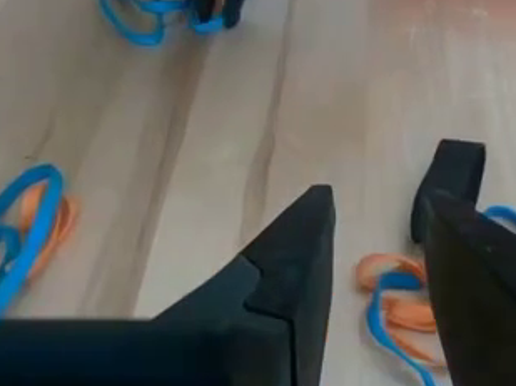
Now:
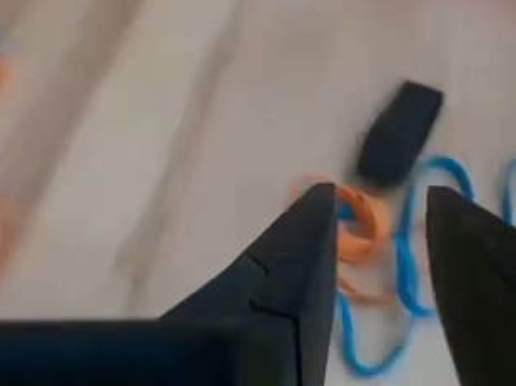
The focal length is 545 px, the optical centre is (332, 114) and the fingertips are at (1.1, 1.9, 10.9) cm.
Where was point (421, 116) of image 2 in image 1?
[465, 170]
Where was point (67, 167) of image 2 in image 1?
[146, 291]
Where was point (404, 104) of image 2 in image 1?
[442, 161]
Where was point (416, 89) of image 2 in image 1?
[452, 145]
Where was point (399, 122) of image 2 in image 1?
[441, 179]
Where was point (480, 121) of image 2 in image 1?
out of view
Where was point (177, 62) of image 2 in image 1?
[228, 169]
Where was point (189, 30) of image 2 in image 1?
[234, 136]
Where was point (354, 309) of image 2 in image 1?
[437, 379]
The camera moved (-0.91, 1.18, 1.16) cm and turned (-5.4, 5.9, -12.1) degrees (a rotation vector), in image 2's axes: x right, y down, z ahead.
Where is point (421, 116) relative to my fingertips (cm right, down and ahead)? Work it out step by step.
Match in image 1: (465, 170)
Lens distortion: small
With the camera's turn undone = (465, 170) rotated by (5.4, -5.9, 12.1) degrees = (398, 138)
Shift in x = 398 - 421 = -23 px
Pixels from centre = 398 - 332 = 66 px
Depth = (focal length * move right - pixels from centre * move ahead) / shift = (545 * (-0.91) - 66 * 1.16) / (-23) = (-495.95 - 76.56) / (-23) = -572.51 / (-23) = 24.9 cm
Right of the camera = (x - centre x) * depth / focal length = (421 - 332) * 24.9 / 545 = 4.1 cm
Down from the camera = (y - centre y) * depth / focal length = (116 - 114) * 24.9 / 545 = 0.1 cm
Offset = (right, down, depth) - fingertips = (4.1, 0.1, 24.9) - (1.1, 1.9, 10.9) = (3.0, -1.8, 14.0) cm
Between the fingers? no
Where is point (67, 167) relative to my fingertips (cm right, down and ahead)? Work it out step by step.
Match in image 1: (146, 291)
Lens distortion: small
With the camera's turn undone = (146, 291) rotated by (5.4, -5.9, 12.1) degrees = (57, 193)
Shift in y = 193 - 167 = 26 px
Pixels from centre = 193 - 114 = 79 px
Depth = (focal length * move down - pixels from centre * move ahead) / shift = (545 * 1.18 - 79 * 1.16) / 26 = (643.1 - 91.64) / 26 = 551.46 / 26 = 21.2 cm
Right of the camera = (x - centre x) * depth / focal length = (67 - 332) * 21.2 / 545 = -10.3 cm
Down from the camera = (y - centre y) * depth / focal length = (167 - 114) * 21.2 / 545 = 2.1 cm
Offset = (right, down, depth) - fingertips = (-10.3, 2.1, 21.2) - (1.1, 1.9, 10.9) = (-11.4, 0.2, 10.3) cm
Between the fingers? no
